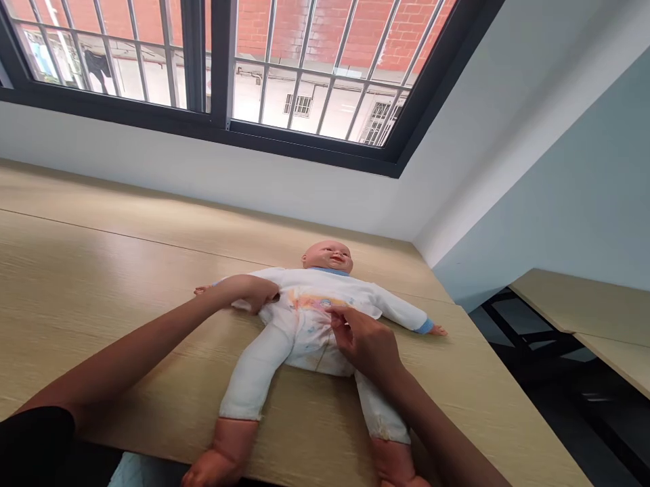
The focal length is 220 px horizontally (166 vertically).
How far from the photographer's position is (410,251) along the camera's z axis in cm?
86.5

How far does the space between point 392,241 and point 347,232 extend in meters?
0.205

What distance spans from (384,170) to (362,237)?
0.308m

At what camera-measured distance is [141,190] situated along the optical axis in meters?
0.727

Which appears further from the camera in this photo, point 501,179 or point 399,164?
point 399,164

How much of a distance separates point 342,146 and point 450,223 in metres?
0.473

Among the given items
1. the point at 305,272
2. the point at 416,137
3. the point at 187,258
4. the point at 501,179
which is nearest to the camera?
the point at 305,272

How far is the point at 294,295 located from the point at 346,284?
0.383ft

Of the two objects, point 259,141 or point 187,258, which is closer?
point 187,258

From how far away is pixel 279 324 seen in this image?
32.1 centimetres

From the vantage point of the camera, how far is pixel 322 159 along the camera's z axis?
75.0 cm

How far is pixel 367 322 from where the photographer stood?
0.299 metres

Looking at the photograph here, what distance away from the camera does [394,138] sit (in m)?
0.699

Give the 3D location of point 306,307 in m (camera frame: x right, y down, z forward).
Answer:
(-0.030, 0.136, 0.354)

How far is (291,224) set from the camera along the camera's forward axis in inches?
28.69

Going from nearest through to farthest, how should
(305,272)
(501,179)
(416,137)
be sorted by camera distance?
1. (305,272)
2. (501,179)
3. (416,137)

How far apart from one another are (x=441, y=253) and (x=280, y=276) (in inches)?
21.28

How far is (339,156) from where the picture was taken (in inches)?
29.10

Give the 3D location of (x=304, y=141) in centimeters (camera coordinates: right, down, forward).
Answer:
(-6.8, -44.5, 71.9)

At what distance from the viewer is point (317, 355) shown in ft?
1.054

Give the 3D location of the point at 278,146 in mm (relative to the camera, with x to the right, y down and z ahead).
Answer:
(-160, -443, 736)

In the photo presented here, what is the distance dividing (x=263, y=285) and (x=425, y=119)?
0.729 metres
